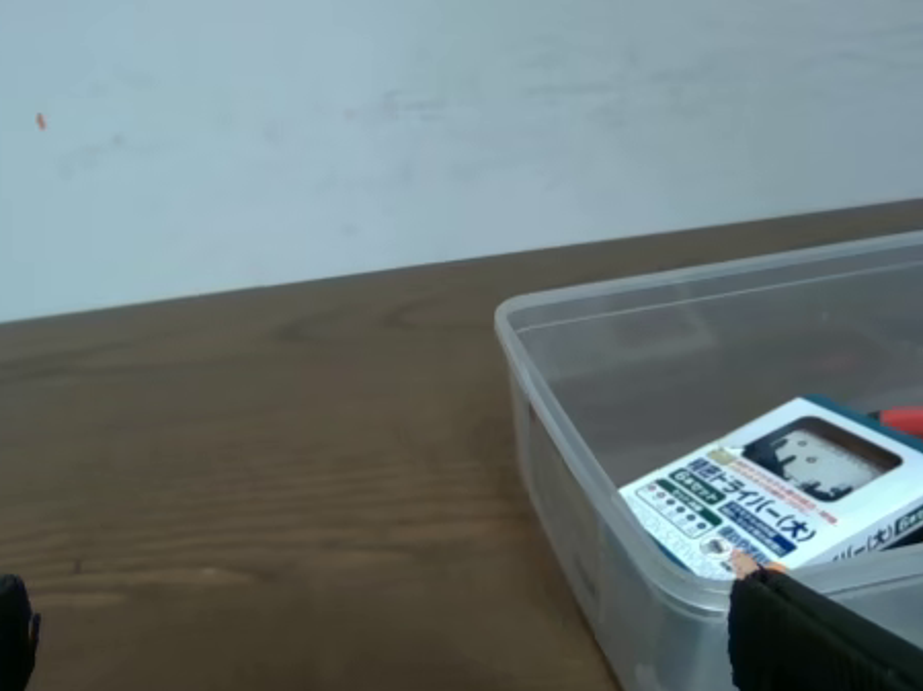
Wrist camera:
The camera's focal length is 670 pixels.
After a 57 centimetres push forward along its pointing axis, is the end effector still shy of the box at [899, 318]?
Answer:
no
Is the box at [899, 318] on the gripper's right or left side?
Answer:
right
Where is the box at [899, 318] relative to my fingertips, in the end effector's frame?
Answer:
right 27.7 centimetres, down 6.3 centimetres, forward 27.2 centimetres
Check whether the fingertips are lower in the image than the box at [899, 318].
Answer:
yes
